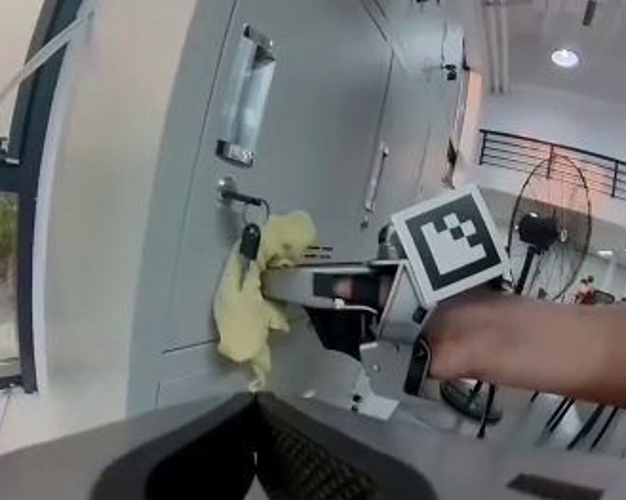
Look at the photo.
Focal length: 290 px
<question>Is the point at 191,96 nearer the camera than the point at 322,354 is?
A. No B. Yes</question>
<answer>B. Yes</answer>
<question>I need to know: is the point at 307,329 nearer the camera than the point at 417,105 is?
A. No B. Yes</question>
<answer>B. Yes</answer>
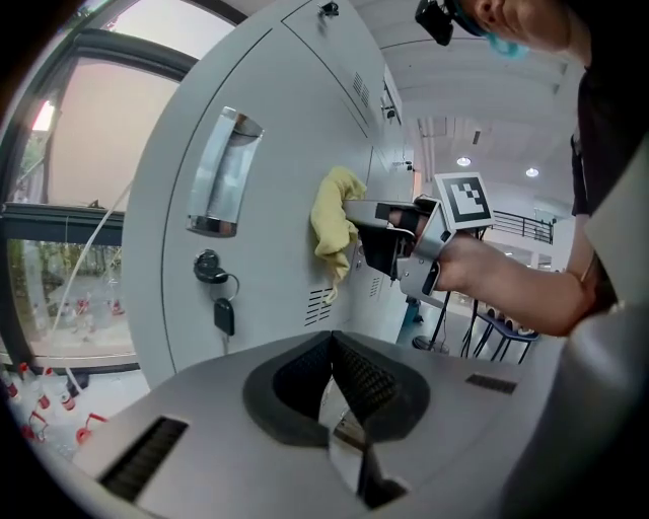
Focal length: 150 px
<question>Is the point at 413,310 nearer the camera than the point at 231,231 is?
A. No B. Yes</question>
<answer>A. No</answer>
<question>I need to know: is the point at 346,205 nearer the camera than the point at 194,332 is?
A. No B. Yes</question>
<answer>A. No</answer>
